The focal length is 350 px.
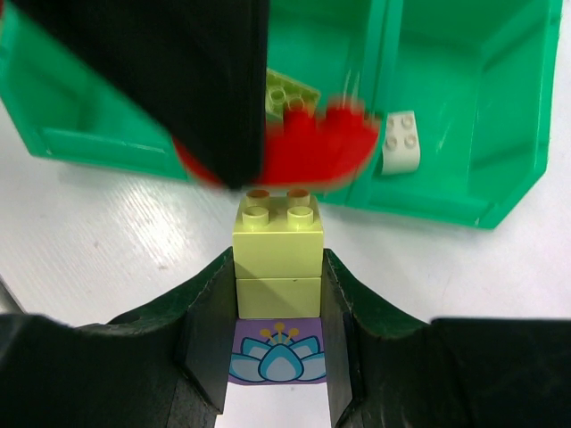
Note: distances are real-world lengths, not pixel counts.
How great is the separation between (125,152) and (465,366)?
269 millimetres

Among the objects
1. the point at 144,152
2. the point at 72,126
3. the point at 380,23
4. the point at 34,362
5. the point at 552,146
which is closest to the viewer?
the point at 34,362

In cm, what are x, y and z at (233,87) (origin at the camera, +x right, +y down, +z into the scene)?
(-1.6, -3.3, 9.2)

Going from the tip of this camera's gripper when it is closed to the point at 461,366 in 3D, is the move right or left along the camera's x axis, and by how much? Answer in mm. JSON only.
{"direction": "right", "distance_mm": 21}

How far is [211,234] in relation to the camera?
0.294m

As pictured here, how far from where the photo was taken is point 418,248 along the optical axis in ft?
0.988

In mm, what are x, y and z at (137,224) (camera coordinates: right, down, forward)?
(-130, 10, 292)

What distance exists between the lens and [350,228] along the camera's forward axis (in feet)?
0.983

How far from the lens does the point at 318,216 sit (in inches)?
5.19

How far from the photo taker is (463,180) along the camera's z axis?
11.97 inches

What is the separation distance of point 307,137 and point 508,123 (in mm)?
223

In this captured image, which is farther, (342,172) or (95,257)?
(95,257)

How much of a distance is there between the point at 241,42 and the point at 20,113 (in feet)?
0.756

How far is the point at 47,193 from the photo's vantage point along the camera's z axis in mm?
291

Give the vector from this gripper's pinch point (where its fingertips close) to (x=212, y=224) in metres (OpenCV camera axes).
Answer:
(-0.062, -0.008, 0.146)

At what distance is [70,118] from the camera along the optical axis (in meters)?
0.282

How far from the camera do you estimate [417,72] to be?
310 mm

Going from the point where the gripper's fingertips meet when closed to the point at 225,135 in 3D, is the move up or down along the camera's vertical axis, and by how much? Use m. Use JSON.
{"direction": "up", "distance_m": 0.040}

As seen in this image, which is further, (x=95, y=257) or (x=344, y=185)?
(x=95, y=257)

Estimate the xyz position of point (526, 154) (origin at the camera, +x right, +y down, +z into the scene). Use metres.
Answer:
(0.160, -0.039, 0.236)

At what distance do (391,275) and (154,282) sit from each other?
19.9cm

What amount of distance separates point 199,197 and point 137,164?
2.21 inches

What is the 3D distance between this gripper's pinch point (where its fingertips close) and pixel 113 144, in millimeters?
175

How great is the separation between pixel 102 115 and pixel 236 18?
26.0 cm

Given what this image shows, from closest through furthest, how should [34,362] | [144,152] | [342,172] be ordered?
1. [34,362]
2. [342,172]
3. [144,152]

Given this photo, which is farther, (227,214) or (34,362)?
(227,214)

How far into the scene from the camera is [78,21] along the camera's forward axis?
7.7 cm
